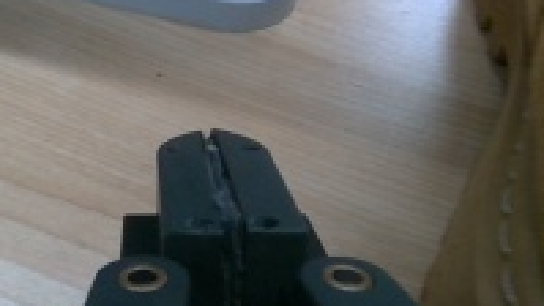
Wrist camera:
How far away does the point at (75, 195) sit from the point where this was shot? No need to be exact.
=> 6 in
quick q: the point at (261, 69) under 16 in from the cam? (Y/N)
=> Y
Where along the depth axis is the point at (386, 127), counting from the camera? No need to be exact.
=> 7 in
What's the straight distance from the point at (414, 107) over to the point at (310, 200)? No need to be exact.
=> 2 in
Can you tell if the point at (414, 107) is more than 13 in away from the camera? (Y/N)
=> N
Which has more distance from the camera: the point at (151, 249) or the point at (310, 200)?
=> The point at (310, 200)
Estimate, in the real 3D scene, the distance from the point at (151, 249) to the point at (261, 69). No need to be exact.
=> 5 in
